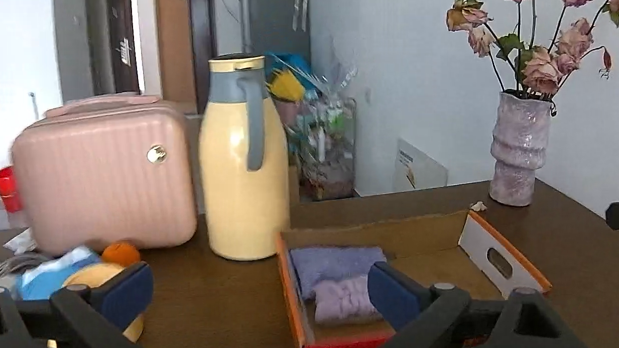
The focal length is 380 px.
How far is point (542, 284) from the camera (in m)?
0.36
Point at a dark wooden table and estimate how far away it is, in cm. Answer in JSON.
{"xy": [209, 291], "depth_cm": 52.4}
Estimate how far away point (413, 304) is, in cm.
10.5
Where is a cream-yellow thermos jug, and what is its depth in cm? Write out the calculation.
Location: (242, 190)
Edges: (238, 55), (248, 261)
Size in the image = sqrt((248 - 238)^2 + (261 - 55)^2) = 206 px
Real size ≈ 31.4 cm
Distance = focal length * real size / size in the image = 380 * 31.4 / 206 = 57.9 cm
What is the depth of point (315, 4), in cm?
272.6
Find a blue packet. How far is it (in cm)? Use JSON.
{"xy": [48, 278], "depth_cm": 44.0}
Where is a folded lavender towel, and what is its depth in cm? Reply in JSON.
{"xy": [335, 263], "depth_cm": 50.6}
